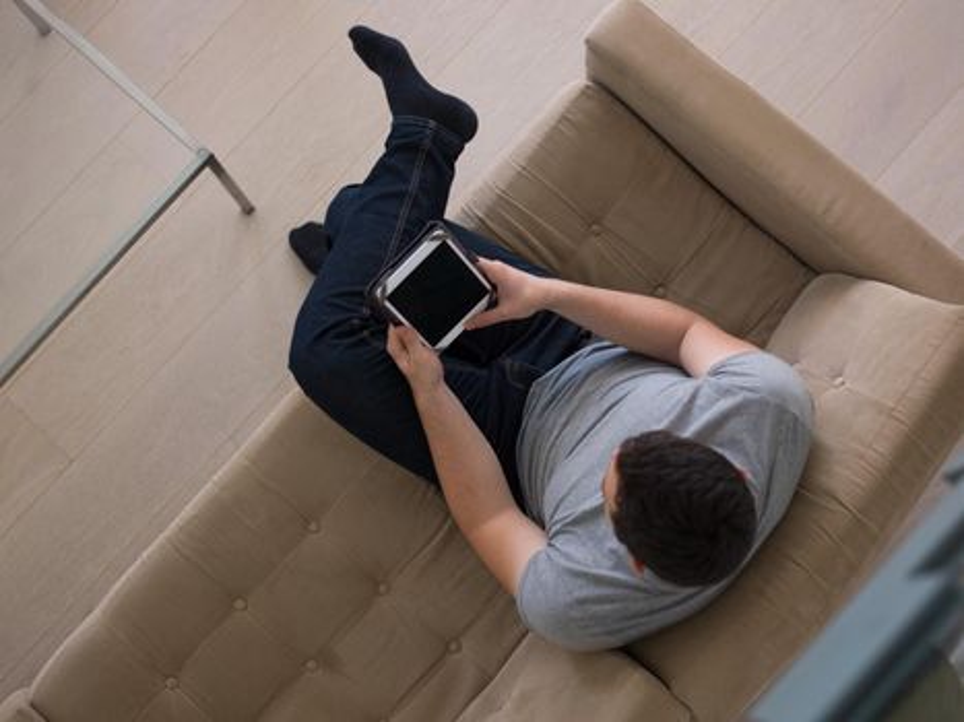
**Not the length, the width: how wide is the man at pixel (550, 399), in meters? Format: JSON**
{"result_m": 0.519}

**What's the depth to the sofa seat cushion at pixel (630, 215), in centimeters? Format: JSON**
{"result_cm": 289.3}

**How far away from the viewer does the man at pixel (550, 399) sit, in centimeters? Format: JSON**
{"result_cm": 274.7}

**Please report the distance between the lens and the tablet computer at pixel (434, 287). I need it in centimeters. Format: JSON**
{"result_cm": 270.7}

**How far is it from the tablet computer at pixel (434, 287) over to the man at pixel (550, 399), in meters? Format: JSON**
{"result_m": 0.297}

